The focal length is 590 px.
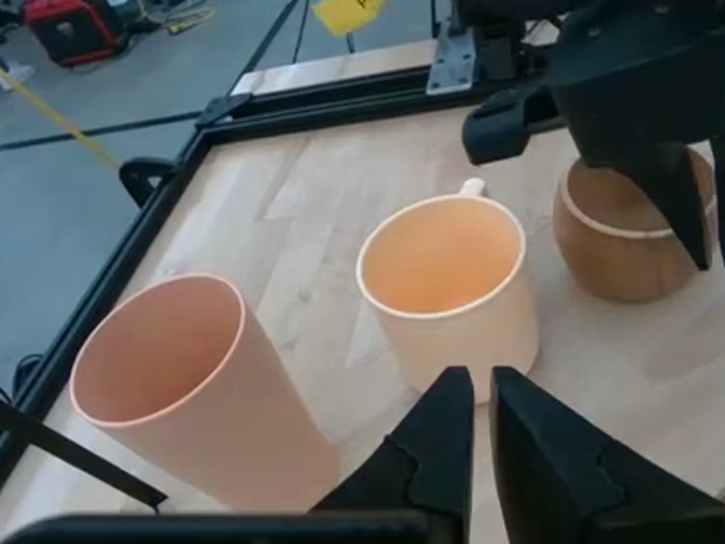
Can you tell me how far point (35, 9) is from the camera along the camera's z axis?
386.7 cm

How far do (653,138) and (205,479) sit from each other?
0.220 m

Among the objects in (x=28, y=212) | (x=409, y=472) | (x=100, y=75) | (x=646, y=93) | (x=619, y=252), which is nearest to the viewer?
(x=409, y=472)

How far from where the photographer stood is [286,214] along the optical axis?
0.596 meters

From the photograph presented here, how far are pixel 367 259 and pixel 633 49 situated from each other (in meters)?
0.171

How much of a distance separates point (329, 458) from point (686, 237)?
21.3 centimetres

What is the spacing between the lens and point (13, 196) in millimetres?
2904

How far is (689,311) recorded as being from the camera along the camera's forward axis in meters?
0.318

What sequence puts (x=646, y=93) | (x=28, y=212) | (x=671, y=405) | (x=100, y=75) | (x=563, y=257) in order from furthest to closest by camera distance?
(x=100, y=75)
(x=28, y=212)
(x=563, y=257)
(x=671, y=405)
(x=646, y=93)

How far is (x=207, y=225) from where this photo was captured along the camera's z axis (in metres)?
0.625

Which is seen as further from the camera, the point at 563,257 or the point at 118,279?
the point at 118,279

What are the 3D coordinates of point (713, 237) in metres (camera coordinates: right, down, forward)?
(0.187, -0.019, 0.293)

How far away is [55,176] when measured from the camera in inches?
114.91

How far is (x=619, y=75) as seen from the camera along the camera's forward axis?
6.28 inches

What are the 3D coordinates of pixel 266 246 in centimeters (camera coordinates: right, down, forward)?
(-8.8, -2.3, 56.6)

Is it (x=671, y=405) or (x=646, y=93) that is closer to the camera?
(x=646, y=93)

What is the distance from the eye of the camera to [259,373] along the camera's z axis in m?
0.249

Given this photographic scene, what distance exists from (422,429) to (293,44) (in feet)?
11.856

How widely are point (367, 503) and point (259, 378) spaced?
7.71 inches

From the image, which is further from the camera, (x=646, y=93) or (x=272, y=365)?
(x=272, y=365)

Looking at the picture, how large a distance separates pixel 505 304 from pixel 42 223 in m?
2.751

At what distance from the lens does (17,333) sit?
2.094 m

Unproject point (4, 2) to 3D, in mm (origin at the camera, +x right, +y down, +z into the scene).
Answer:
(-2517, -1906, 4508)
